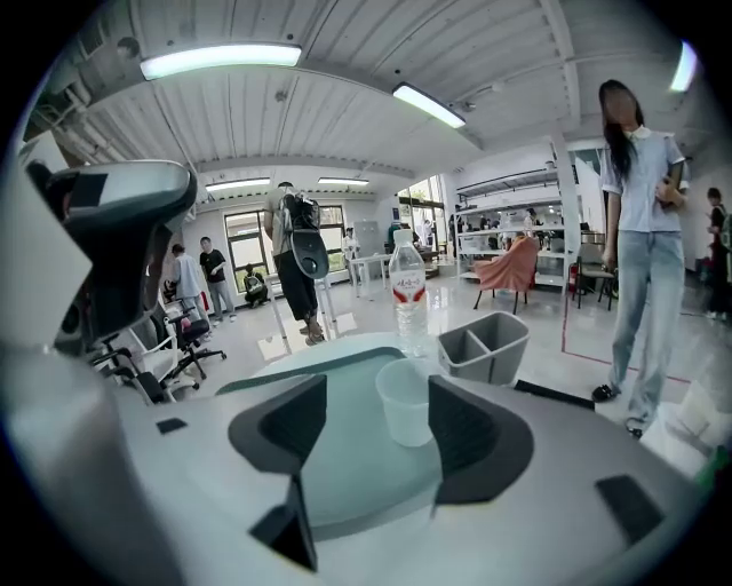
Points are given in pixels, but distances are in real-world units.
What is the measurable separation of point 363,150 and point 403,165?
125.8 centimetres

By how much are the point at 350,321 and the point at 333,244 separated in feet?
12.11

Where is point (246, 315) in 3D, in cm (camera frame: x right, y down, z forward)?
(-277.5, 52.0, 334.1)

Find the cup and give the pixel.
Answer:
(405,400)

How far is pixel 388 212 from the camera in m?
5.97

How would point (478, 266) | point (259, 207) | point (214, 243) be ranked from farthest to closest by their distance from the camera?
point (259, 207) → point (214, 243) → point (478, 266)

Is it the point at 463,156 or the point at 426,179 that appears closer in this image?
the point at 463,156

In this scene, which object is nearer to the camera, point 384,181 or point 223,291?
point 223,291

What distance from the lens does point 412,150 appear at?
2.94 metres

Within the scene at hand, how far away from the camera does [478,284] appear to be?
10.206 ft

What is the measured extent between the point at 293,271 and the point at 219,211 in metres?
4.34

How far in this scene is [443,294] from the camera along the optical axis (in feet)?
9.49

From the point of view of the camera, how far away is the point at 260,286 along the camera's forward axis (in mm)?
3836

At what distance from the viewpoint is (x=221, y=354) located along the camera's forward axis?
155.0 centimetres

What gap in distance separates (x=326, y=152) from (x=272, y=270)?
3.43m

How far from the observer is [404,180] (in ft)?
14.50

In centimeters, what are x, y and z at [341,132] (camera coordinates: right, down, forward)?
(-48.2, -258.4, 218.1)

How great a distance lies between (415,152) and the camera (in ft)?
9.99
